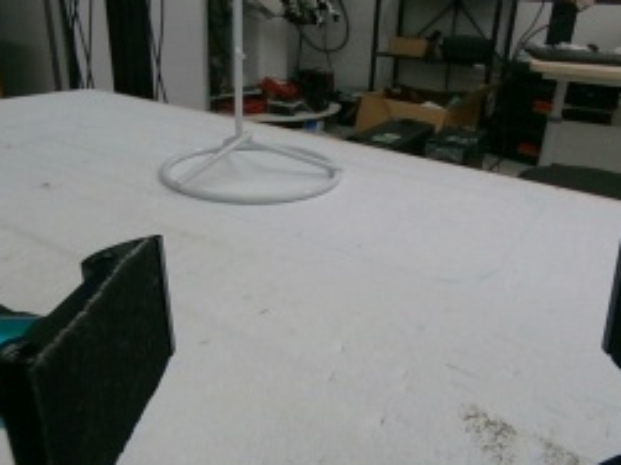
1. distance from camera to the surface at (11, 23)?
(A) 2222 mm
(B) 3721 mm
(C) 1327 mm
A
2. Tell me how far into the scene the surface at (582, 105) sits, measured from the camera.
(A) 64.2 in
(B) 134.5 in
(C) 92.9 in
C
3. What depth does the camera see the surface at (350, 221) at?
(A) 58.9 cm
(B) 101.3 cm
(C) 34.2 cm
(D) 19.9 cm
C
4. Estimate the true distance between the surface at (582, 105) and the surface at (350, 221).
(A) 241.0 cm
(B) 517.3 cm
A
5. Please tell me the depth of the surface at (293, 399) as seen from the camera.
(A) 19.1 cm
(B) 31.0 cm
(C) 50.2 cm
A
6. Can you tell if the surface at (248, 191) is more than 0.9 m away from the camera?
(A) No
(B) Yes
A
